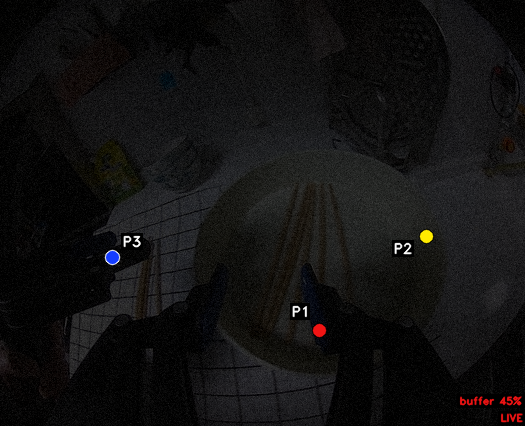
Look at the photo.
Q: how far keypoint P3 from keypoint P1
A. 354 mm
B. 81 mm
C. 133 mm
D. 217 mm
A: C. 133 mm
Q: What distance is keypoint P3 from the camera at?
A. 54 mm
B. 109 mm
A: B. 109 mm
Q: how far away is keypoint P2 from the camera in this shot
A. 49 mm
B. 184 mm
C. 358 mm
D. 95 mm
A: B. 184 mm
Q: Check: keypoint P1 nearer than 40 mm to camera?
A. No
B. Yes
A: A. No
